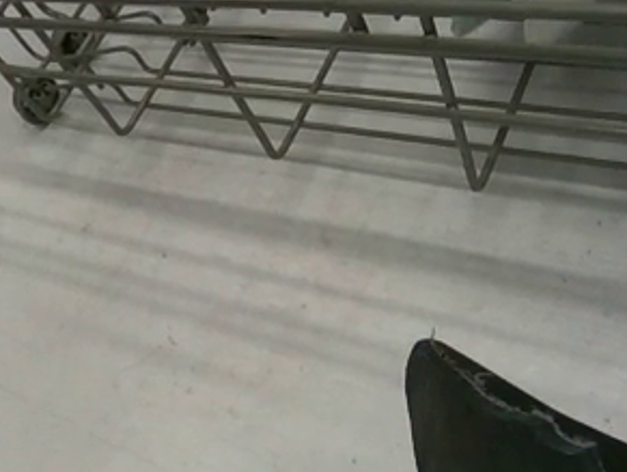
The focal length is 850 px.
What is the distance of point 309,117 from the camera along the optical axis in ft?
1.651

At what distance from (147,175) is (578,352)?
275mm

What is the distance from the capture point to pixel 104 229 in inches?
20.04

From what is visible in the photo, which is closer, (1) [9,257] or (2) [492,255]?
(2) [492,255]

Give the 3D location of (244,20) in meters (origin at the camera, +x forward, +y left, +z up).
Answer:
(0.561, 0.047, 0.142)

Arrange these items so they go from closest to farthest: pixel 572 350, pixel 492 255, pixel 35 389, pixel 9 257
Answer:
pixel 572 350 < pixel 492 255 < pixel 35 389 < pixel 9 257

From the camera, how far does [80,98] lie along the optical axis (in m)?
0.588

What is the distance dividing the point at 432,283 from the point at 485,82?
0.399 feet

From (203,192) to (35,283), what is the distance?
0.389 feet

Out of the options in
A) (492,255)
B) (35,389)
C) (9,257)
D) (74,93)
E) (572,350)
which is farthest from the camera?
(74,93)

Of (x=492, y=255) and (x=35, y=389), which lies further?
(x=35, y=389)

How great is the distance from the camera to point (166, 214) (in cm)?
49.9

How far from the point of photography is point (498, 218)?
0.426 m

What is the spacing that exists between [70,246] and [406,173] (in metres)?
0.209

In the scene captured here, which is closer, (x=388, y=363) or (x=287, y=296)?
(x=388, y=363)

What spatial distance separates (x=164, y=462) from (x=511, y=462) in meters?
0.331

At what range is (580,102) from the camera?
1.448 feet

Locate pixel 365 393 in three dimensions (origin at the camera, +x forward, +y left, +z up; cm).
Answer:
(39.7, -2.3, -7.3)

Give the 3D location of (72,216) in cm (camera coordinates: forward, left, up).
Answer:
(52.4, 15.4, 1.3)

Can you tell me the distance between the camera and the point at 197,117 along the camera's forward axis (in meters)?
0.537

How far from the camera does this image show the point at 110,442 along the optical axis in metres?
0.423

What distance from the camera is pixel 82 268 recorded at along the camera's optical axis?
1.630ft

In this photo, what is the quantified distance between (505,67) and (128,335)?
25.0 cm
